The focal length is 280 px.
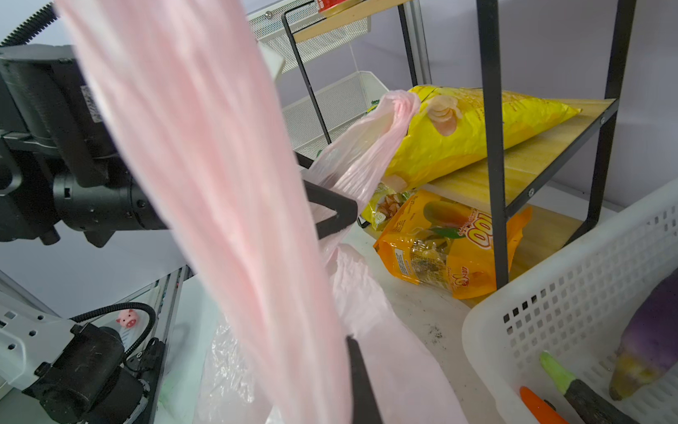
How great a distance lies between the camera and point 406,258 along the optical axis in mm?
390

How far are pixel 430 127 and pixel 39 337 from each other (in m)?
0.490

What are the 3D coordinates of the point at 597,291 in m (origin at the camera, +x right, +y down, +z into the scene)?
(0.249, 0.071, 0.276)

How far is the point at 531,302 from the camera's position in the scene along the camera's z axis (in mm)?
258

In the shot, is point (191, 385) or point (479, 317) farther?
point (191, 385)

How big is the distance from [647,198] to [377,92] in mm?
432

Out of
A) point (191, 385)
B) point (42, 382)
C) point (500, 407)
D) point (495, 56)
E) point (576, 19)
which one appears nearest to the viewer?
point (495, 56)

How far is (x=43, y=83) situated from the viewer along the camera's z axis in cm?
13.7

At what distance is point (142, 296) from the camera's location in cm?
66.7

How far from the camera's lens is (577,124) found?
278 mm

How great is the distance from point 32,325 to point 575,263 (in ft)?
1.934

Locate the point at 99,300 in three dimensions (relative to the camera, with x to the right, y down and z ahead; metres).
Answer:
(-0.575, 0.197, 0.676)

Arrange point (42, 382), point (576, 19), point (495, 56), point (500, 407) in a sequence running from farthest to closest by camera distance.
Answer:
point (576, 19)
point (42, 382)
point (500, 407)
point (495, 56)

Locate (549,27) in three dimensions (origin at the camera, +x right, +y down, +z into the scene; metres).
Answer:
(0.306, -0.252, 0.394)

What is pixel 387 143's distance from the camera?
0.632 feet

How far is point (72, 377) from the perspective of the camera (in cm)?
34.2

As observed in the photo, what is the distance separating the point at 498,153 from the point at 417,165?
0.063m

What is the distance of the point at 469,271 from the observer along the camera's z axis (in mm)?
338

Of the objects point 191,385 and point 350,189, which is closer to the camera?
point 350,189

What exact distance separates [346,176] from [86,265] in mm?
739

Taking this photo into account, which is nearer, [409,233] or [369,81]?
[409,233]

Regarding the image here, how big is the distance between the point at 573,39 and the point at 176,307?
2.651ft

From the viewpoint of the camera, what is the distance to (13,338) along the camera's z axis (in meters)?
0.319
